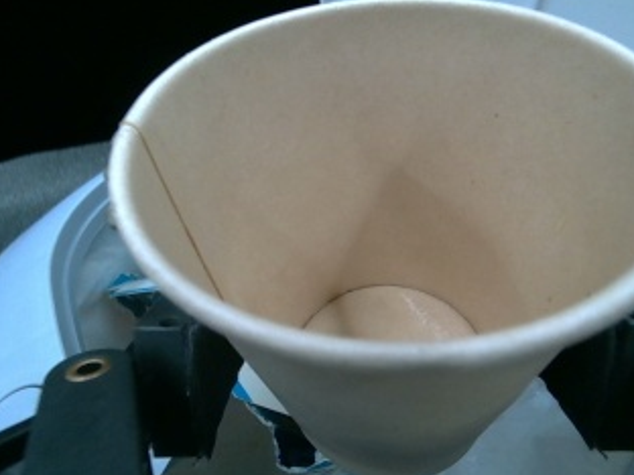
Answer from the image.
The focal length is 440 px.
[request] Which of the surface at (80, 295) and the surface at (19, 382) is at the front, depth-wise?
[reply] the surface at (19, 382)
[request] Which of the surface at (462, 21) and the surface at (31, 366) is at the front, depth-wise?
[reply] the surface at (462, 21)
[request] Which of the surface at (338, 39) and the surface at (112, 234) is at the front, depth-wise?
[reply] the surface at (338, 39)
[request] Depth reading at the surface at (431, 33)? (in centimeters) No need to be exact.
[reply] 8cm
[request] Say how far the surface at (338, 39) is from the surface at (462, 21). (in centimeters) No need to be exact.
[reply] 2cm
